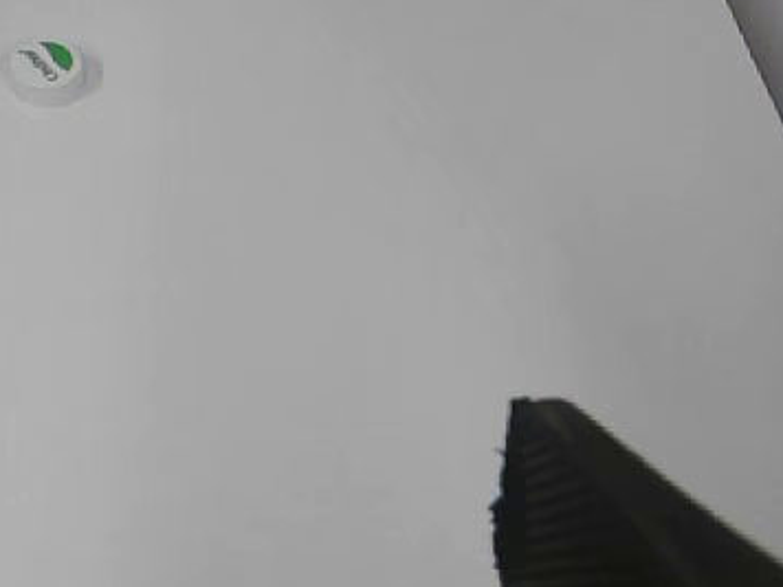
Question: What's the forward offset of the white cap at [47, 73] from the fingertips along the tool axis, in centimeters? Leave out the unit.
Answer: 35.2

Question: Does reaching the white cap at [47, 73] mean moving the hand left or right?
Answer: left

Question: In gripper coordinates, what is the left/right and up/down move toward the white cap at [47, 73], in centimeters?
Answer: left: 7.5 / down: 4.4

